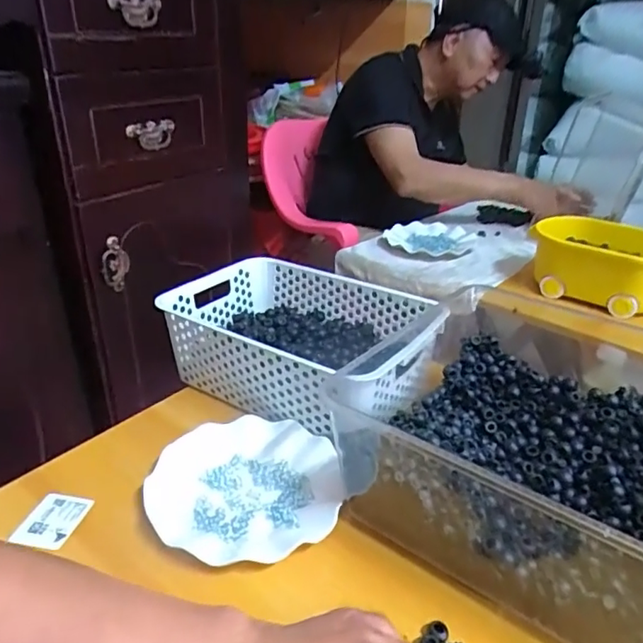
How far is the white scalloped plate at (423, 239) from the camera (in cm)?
118.8
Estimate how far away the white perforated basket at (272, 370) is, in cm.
70.3
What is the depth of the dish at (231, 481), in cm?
54.9
